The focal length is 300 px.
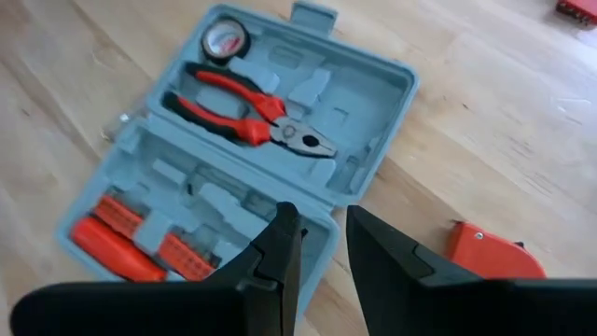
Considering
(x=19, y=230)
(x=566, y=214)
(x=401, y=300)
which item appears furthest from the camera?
(x=19, y=230)

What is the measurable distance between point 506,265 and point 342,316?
11.1 centimetres

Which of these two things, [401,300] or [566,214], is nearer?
[401,300]

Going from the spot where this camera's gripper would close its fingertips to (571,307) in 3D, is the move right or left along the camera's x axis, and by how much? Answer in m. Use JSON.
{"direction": "right", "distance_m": 0.021}

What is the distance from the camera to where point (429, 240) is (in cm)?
21.8

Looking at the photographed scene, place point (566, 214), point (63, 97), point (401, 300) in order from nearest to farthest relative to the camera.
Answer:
point (401, 300)
point (566, 214)
point (63, 97)

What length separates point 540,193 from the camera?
0.214 m

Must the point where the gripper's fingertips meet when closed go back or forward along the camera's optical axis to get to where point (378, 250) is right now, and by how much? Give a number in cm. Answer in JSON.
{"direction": "back", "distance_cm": 3.5}

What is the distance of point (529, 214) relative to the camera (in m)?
0.212

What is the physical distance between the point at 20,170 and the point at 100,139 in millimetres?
87

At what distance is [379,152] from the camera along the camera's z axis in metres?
0.232

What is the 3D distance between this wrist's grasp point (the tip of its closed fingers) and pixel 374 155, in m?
0.138

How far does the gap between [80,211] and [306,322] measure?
201 mm

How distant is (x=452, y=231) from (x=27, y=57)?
46.8cm

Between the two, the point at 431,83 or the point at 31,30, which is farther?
the point at 31,30

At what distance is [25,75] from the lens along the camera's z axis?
0.332 metres

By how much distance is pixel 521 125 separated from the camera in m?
0.230

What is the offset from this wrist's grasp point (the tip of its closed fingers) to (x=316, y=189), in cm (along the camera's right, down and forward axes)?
(0.4, -0.3, 11.4)

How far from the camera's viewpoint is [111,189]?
25.5 centimetres

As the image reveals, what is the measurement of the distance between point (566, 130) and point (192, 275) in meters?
0.298

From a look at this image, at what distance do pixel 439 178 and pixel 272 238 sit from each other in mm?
191

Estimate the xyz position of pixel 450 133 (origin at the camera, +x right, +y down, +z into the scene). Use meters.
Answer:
(0.120, -0.028, 0.237)

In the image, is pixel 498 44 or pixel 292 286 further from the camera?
pixel 498 44

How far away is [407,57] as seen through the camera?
262 mm

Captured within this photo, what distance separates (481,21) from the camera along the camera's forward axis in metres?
0.261

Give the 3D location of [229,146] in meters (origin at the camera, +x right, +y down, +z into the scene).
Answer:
(-0.054, -0.019, 0.243)

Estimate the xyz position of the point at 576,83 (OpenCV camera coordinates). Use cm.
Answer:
(21.6, -6.6, 23.3)
